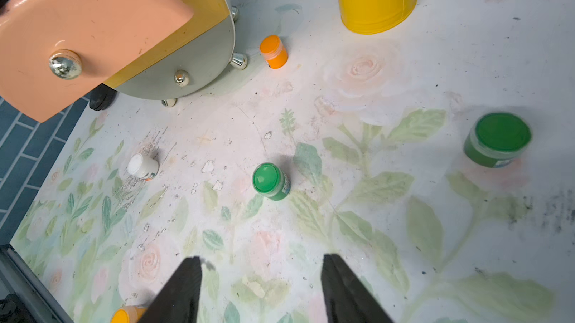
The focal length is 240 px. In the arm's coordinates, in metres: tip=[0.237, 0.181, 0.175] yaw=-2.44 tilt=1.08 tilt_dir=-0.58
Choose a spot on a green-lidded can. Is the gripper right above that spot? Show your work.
Green-lidded can: at (500, 135)
Going straight down, the gripper lands at: (342, 277)
Gap right in the picture ≈ 0.141 m
Gap up in the picture ≈ 0.086 m
Picture right, in the arm's axes = (cos(yaw), sin(yaw)) = (cos(-2.44), sin(-2.44)) = (-0.764, -0.645)
Picture up, in the arm's axes = (-sin(yaw), cos(yaw)) = (0.645, -0.764)
Move = gap right × picture right + gap up × picture up = 0.141 × (-0.764, -0.645) + 0.086 × (0.645, -0.764) = (-0.052, -0.157) m
New position = tip + move = (0.237, 0.181) + (-0.052, -0.157) = (0.185, 0.024) m
Distance to move = √((-0.052)² + (-0.157)²) = 0.165 m
Lined up (within 0.02 m)? 0.165 ≥ 0.02, so no
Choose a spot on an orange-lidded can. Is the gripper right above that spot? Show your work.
Orange-lidded can: at (274, 52)
Going straight down, the gripper lands at: (342, 277)
Gap right in the picture ≈ -0.041 m
Gap up in the picture ≈ 0.260 m
Picture right, in the arm's axes = (cos(yaw), sin(yaw)) = (cos(-2.44), sin(-2.44)) = (-0.764, -0.645)
Picture up, in the arm's axes = (-sin(yaw), cos(yaw)) = (0.645, -0.764)
Move = gap right × picture right + gap up × picture up = -0.041 × (-0.764, -0.645) + 0.260 × (0.645, -0.764) = (0.199, -0.172) m
New position = tip + move = (0.237, 0.181) + (0.199, -0.172) = (0.436, 0.009) m
Distance to move = √(0.199² + (-0.172)²) = 0.263 m
Lined up (within 0.02 m)? 0.263 ≥ 0.02, so no
